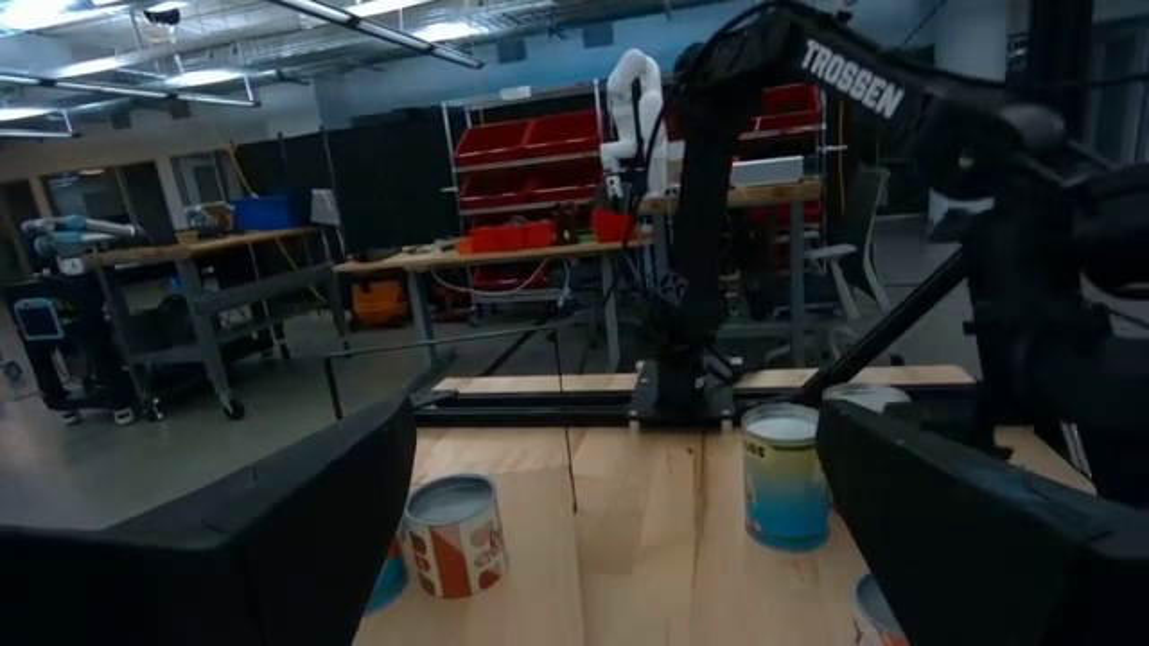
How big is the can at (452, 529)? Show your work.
True span: about 7.9 cm
Edges: (444, 477), (464, 596)
Span in pixels = sqrt((464 - 444)^2 + (596 - 477)^2) = 121 px
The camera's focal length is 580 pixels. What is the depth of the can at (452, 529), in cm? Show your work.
Depth = focal length * true span / span in pixels = 580 * 7.9 / 121 = 37.9 cm
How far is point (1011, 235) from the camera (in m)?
0.354
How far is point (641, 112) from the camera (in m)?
2.381
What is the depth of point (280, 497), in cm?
6.6
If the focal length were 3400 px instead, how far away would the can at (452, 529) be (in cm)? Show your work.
Depth = focal length * true span / span in pixels = 3400 * 7.9 / 121 = 222.0 cm
